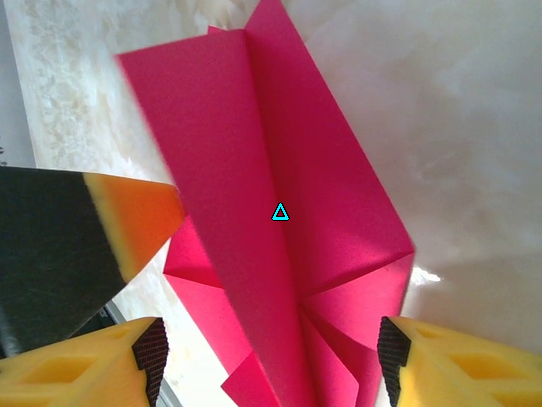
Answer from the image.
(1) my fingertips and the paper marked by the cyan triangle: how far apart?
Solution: 1.7 inches
